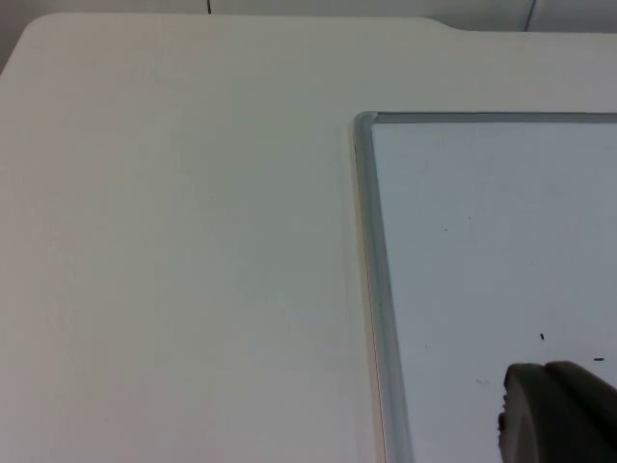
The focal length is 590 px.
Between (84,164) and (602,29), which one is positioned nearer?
(84,164)

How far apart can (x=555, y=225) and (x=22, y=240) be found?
1.453 ft

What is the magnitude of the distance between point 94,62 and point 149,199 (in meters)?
0.226

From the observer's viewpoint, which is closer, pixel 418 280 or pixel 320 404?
pixel 320 404

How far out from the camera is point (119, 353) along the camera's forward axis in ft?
1.363

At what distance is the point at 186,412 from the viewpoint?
390mm

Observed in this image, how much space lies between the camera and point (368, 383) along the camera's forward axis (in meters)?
0.409

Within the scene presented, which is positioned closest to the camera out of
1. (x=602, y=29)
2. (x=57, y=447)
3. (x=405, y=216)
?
(x=57, y=447)

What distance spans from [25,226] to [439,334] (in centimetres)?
34.2

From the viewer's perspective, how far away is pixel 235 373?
409 mm

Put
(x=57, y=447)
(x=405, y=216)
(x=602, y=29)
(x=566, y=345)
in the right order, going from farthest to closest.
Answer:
(x=602, y=29), (x=405, y=216), (x=566, y=345), (x=57, y=447)

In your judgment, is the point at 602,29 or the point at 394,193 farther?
the point at 602,29

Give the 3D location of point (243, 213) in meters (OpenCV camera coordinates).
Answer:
(-0.059, -0.025, 0.508)

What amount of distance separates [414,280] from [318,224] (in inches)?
3.74

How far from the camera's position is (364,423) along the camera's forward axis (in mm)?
390

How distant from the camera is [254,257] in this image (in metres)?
0.477

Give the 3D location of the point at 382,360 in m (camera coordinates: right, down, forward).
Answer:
(0.050, 0.084, 0.420)

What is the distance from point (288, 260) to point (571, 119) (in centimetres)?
34.4

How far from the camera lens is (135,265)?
1.529ft

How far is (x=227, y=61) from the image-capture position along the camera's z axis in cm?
66.0

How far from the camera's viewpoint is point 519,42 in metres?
0.709

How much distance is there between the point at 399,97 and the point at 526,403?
0.557m

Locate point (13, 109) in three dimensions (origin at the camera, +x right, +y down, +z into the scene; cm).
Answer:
(-29.3, -13.0, 58.7)
